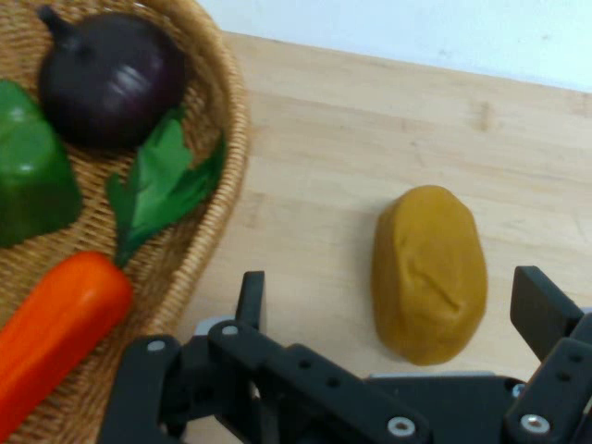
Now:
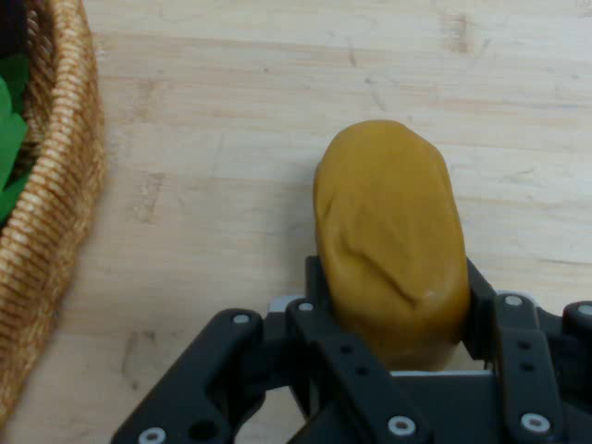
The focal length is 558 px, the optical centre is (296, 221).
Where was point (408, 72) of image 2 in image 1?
[442, 140]
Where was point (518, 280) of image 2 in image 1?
[504, 295]
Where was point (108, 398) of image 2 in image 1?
hidden
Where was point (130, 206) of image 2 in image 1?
[242, 214]
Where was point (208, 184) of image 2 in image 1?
[296, 205]
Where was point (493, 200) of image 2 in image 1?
[493, 239]
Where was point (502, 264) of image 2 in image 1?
[495, 283]
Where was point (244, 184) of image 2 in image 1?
[321, 208]
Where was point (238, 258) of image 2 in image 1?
[314, 259]
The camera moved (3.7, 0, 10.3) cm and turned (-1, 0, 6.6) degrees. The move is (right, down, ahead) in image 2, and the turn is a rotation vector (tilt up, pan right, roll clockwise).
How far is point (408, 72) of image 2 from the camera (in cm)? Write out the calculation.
Same point in image 1: (442, 140)
Lens distortion: small
With the camera's turn undone = (442, 140) rotated by (1, 0, -6.6) degrees = (432, 114)
Disparity in y = 114 - 72 = 42 px
Pixels from centre = 114 - 221 = -107 px
Depth = (focal length × move down - pixels from centre × move ahead) / disparity = (558 × 0 - (-107) × 10.3) / 42 = (0 - (-1102.1)) / 42 = 1102.1 / 42 = 26.2 cm
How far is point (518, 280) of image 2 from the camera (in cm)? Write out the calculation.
Same point in image 1: (504, 295)
Lens distortion: small
With the camera's turn undone = (504, 295) rotated by (1, 0, -6.6) degrees = (510, 261)
Disparity in y = 261 - 280 = -19 px
Pixels from centre = 261 - 221 = 40 px
Depth = (focal length × move down - pixels from centre × move ahead) / disparity = (558 × 0 - 40 × 10.3) / (-19) = (0 - 412) / (-19) = -412 / (-19) = 21.7 cm
